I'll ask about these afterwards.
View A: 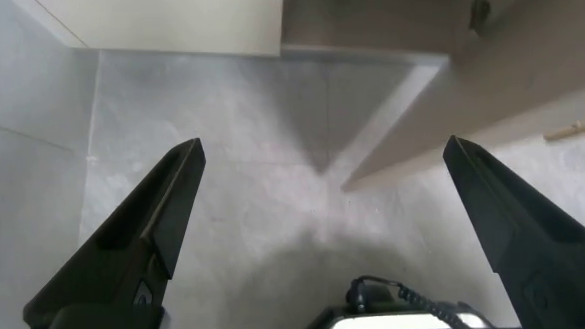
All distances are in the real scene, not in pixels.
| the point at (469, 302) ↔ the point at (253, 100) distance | 69.5 cm |
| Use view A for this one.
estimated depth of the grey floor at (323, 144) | 77.5 cm |
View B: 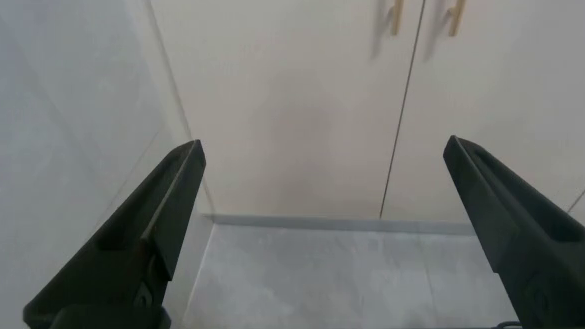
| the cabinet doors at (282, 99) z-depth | 55.0 cm |
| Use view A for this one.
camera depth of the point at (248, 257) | 71.1 cm |
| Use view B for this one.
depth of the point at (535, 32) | 44.1 cm |
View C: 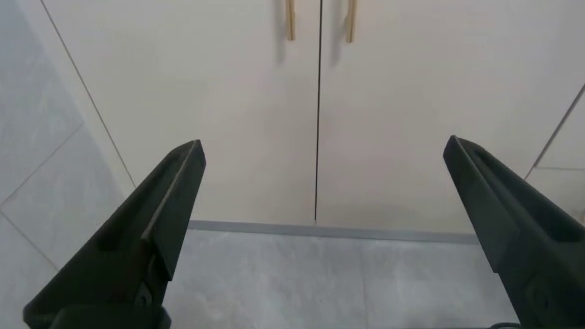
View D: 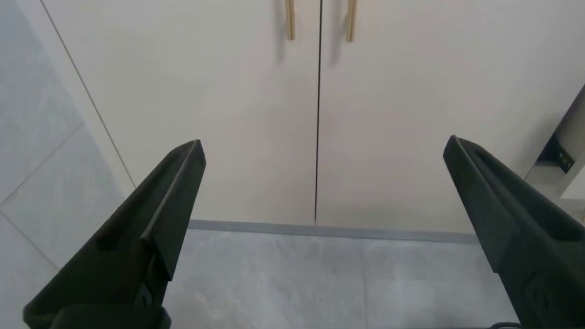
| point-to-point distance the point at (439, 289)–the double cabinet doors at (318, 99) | 53.8 cm |
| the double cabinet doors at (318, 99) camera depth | 51.9 cm |
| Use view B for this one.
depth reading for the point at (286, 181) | 67.8 cm |
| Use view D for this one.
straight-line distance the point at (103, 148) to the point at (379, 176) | 53.9 cm |
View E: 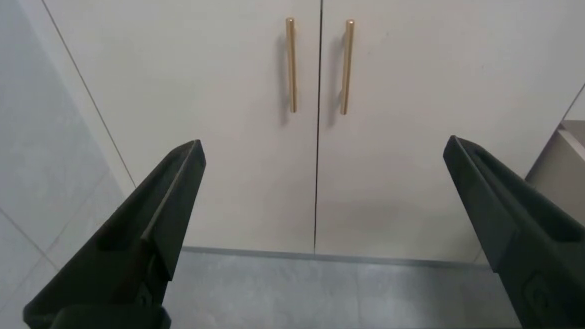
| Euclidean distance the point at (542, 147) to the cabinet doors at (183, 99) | 61.3 cm |
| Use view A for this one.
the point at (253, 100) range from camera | 78.2 cm |
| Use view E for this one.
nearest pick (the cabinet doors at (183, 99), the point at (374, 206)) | The cabinet doors at (183, 99) |
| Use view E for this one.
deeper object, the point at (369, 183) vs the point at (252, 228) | The point at (252, 228) |
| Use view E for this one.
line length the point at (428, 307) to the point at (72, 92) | 91.7 cm |
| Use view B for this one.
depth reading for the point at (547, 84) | 49.0 cm |
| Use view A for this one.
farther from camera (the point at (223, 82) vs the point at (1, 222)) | The point at (223, 82) |
